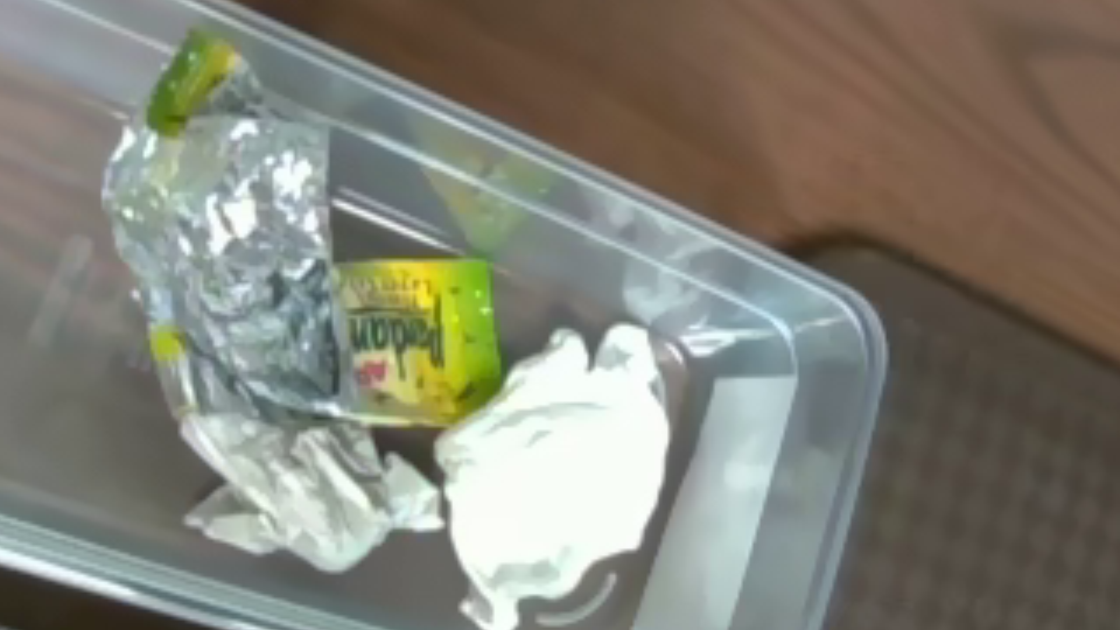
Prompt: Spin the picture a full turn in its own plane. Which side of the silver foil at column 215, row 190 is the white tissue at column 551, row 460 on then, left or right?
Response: Right

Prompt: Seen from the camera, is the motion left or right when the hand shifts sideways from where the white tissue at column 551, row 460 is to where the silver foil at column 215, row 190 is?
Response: Left

